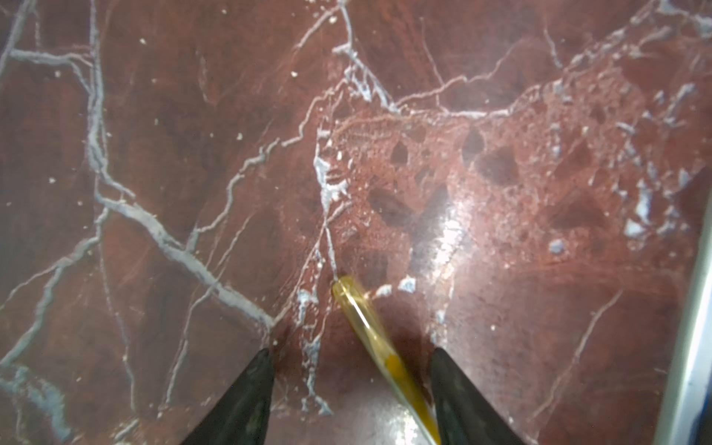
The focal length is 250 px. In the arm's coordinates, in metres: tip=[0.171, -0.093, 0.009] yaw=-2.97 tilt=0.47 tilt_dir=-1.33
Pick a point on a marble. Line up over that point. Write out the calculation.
Marble: at (468, 153)
Going straight down, the gripper lands at: (351, 356)
Offset right in the picture ≈ 0.044 m
Offset up in the picture ≈ 0.075 m
Picture right, in the arm's axes = (cos(yaw), sin(yaw)) = (cos(-2.97), sin(-2.97)) = (-0.985, -0.171)
Picture up, in the arm's axes = (-sin(yaw), cos(yaw)) = (0.171, -0.985)
Move = offset right × picture right + offset up × picture up = 0.044 × (-0.985, -0.171) + 0.075 × (0.171, -0.985) = (-0.031, -0.081) m
Goal = tip + move = (0.171, -0.093) + (-0.031, -0.081) = (0.140, -0.174) m
Length of the move = √((-0.031)² + (-0.081)²) = 0.087 m
Already lined up (within 0.02 m)? 0.087 ≥ 0.02, so no
